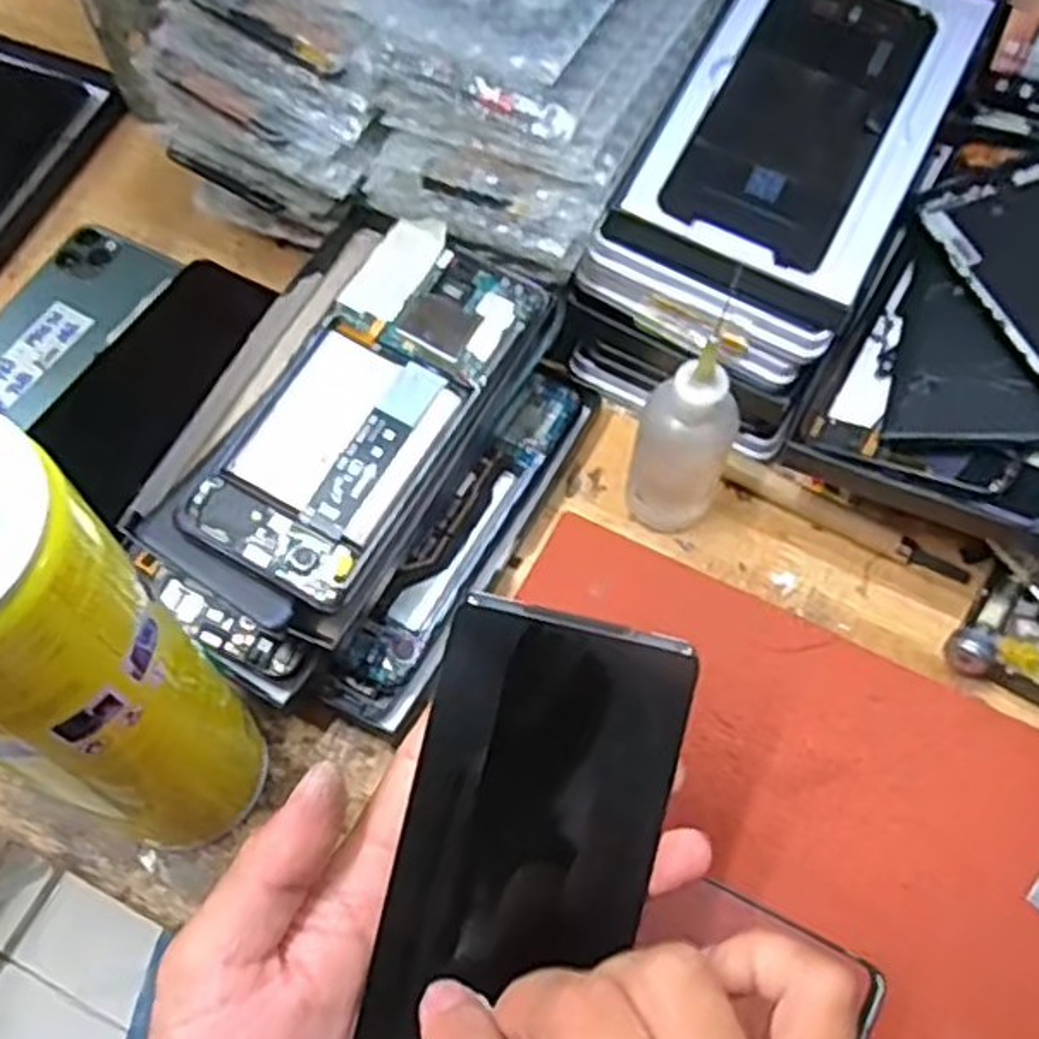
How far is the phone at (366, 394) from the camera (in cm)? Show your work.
Opposite edges: (486, 262), (256, 578)
Actual size across the line of sight: about 14.8 cm
Apparent size = sqrt((486 - 256)^2 + (578 - 262)^2) = 391 px
Focal length: about 980 px
Distance from the camera = focal length * actual size / apparent size = 980 * 14.8 / 391 = 37.1 cm
